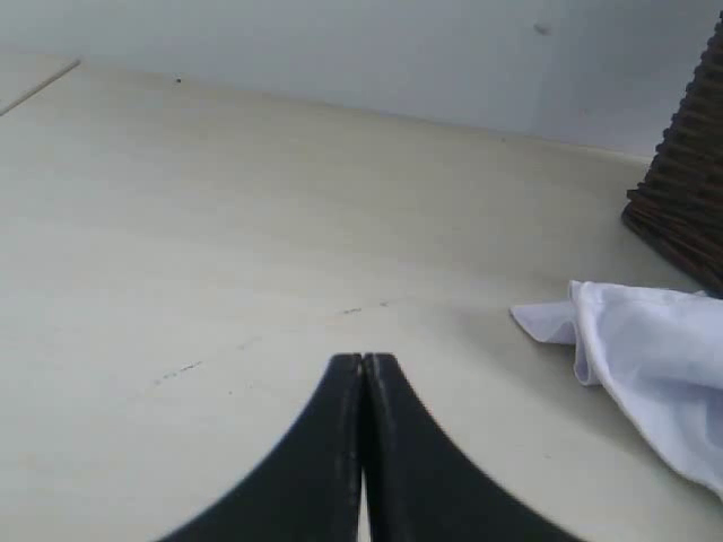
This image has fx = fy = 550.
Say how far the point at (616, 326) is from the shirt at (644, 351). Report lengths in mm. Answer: ~21 mm
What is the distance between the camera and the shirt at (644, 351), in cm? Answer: ~33.4 cm
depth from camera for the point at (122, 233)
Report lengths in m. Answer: ~0.417 m
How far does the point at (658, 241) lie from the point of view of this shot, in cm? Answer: ~48.6 cm
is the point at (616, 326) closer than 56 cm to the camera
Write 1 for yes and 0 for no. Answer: 1
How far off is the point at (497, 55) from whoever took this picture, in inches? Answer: ~24.1 in
